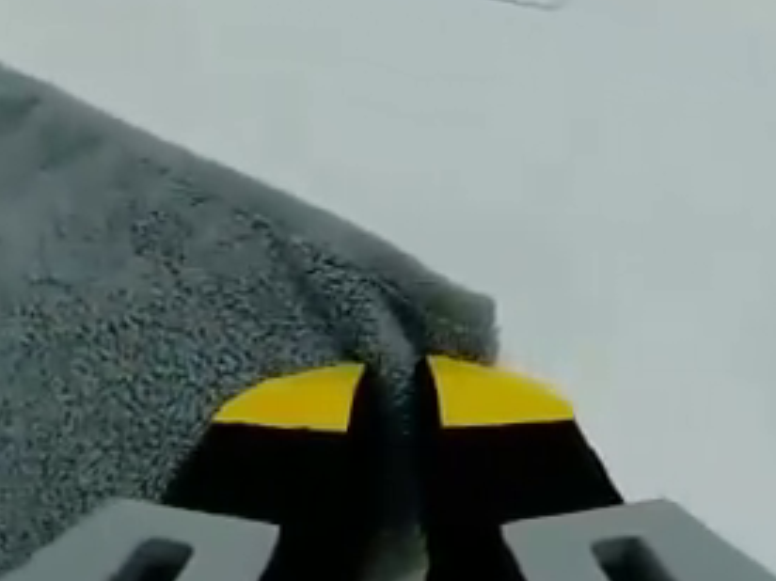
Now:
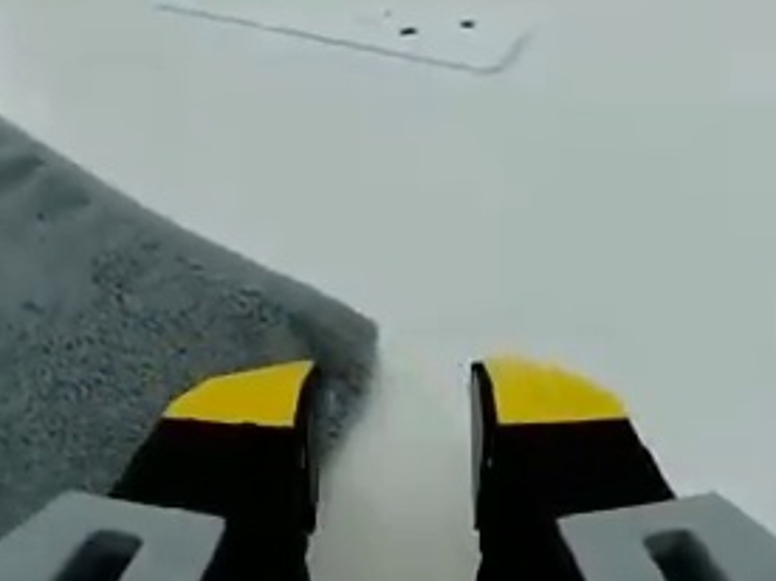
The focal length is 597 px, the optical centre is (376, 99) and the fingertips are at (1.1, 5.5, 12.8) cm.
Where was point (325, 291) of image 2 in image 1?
[415, 257]
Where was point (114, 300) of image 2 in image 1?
[157, 264]
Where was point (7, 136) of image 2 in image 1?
out of view
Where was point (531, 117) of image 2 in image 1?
[599, 53]
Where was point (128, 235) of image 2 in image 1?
[165, 187]
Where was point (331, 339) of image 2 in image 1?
[435, 314]
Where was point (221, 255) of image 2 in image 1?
[293, 207]
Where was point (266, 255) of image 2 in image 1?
[343, 207]
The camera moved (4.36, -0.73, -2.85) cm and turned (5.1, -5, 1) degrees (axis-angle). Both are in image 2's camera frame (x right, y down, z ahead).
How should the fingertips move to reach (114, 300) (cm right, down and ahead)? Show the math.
Match in image 1: (157, 264)
Lens distortion: too large to triangulate
Depth by eye ≈ 18.1 cm
Right of the camera ≈ -9.0 cm
Down from the camera ≈ 6.9 cm
From the fingertips = (right, down, depth) - fingertips = (-9.0, 6.9, 18.1) - (1.1, 5.5, 12.8) = (-10.1, 1.4, 5.3) cm
Between the fingers? no
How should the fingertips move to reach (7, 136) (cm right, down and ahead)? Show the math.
Match in image 1: out of view, so can't triangulate
Depth by eye ≈ 28.2 cm
Right of the camera ≈ -20.4 cm
Down from the camera ≈ 2.1 cm
From the fingertips = (right, down, depth) - fingertips = (-20.4, 2.1, 28.2) - (1.1, 5.5, 12.8) = (-21.5, -3.4, 15.4) cm
Between the fingers? no
